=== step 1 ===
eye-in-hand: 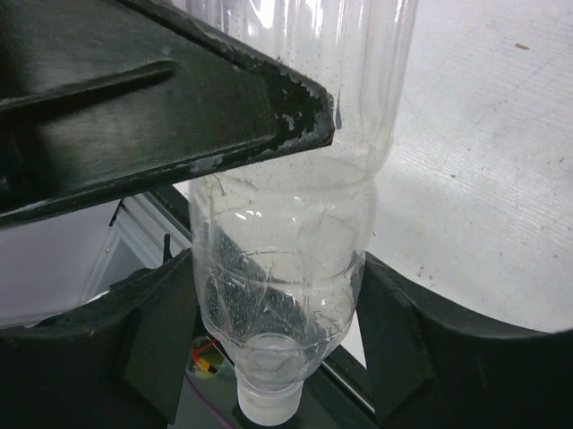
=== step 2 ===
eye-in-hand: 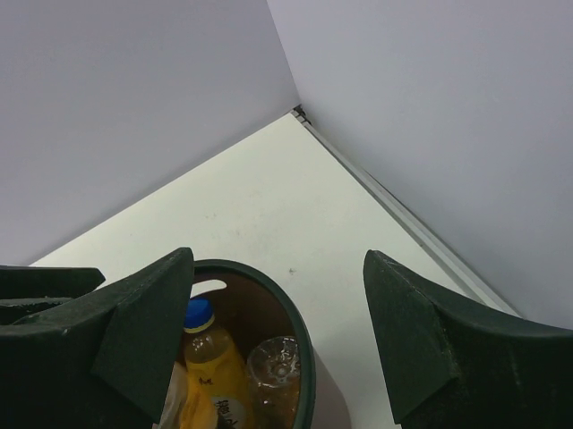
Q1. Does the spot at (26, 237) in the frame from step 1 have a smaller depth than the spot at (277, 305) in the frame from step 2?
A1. no

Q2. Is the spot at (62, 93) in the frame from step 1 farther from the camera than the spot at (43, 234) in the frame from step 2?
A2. no

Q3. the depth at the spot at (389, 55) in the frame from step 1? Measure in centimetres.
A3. 38.5 centimetres

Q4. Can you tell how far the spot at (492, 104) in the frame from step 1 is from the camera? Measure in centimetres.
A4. 32.9 centimetres

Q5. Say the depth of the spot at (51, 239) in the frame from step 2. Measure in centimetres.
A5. 78.4 centimetres

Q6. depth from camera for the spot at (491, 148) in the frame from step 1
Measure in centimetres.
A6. 32.6 centimetres

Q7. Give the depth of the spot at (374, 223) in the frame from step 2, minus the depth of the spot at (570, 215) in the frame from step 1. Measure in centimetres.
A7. 27.1 centimetres

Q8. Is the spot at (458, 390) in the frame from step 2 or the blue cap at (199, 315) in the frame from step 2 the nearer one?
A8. the spot at (458, 390) in the frame from step 2

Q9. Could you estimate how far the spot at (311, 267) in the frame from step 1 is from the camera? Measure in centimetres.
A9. 13.9 centimetres

